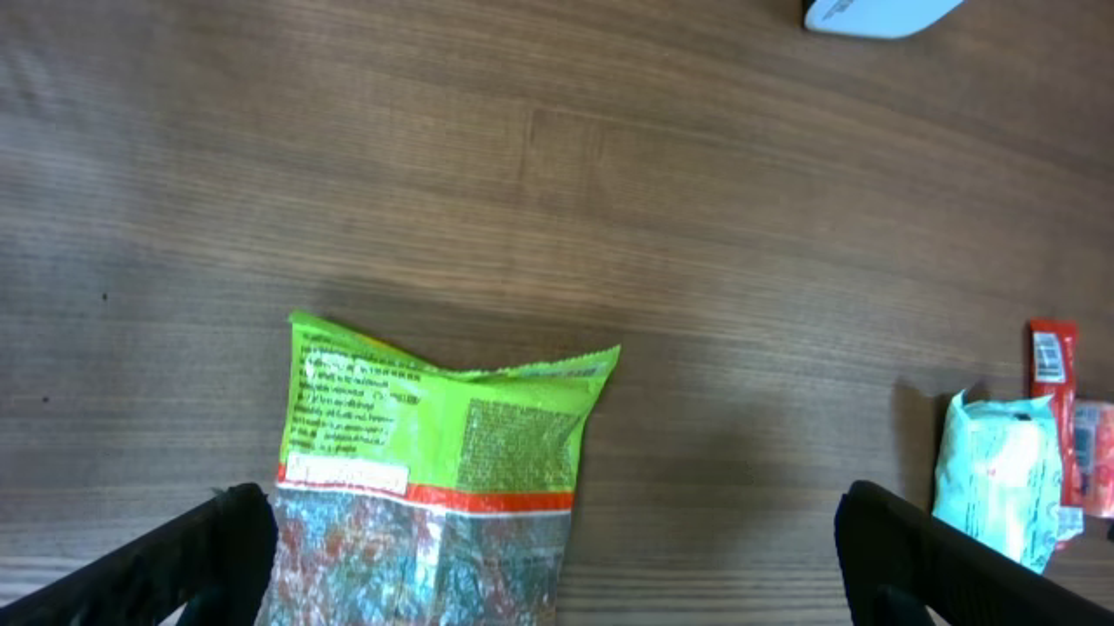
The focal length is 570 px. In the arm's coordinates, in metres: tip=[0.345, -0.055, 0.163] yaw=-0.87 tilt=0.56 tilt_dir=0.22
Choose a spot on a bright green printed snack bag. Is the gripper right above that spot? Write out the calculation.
Bright green printed snack bag: pixel (430, 452)
Where the gripper would land: (456, 406)
Offset right in the image ≈ -0.010 m
Offset up in the image ≈ -0.020 m
Image right, in the arm's axes = (cos(yaw), sin(yaw)) = (cos(-0.87), sin(-0.87)) = (0.645, -0.764)
Image up, in the arm's axes = (-sin(yaw), cos(yaw)) = (0.764, 0.645)
Move = offset right × image right + offset up × image up = -0.010 × (0.645, -0.764) + (-0.020) × (0.764, 0.645) = (-0.022, -0.005) m
New position = tip + move = (0.345, -0.055) + (-0.022, -0.005) = (0.323, -0.060) m
Length of the move = √((-0.022)² + (-0.005)²) = 0.023 m
Lined up (within 0.02 m)? 0.023 ≥ 0.02, so no
